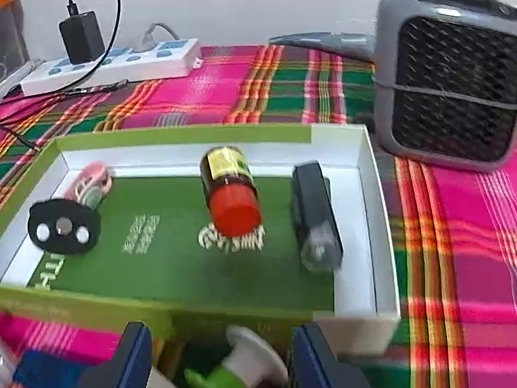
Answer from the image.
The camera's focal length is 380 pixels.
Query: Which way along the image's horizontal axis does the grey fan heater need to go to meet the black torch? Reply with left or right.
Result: Left.
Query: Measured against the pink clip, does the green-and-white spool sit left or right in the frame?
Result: Right.
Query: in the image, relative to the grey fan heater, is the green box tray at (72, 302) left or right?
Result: Left.
